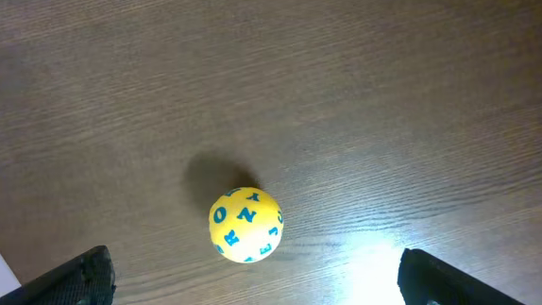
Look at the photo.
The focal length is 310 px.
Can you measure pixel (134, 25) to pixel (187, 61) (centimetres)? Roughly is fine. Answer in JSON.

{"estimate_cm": 6}

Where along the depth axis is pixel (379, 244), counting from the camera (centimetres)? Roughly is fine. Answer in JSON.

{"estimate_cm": 33}

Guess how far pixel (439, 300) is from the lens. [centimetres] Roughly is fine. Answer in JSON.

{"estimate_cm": 8}

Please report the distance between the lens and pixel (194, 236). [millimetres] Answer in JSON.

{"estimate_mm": 305}

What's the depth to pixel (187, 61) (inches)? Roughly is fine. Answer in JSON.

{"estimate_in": 11}

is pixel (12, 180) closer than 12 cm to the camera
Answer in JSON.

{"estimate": false}

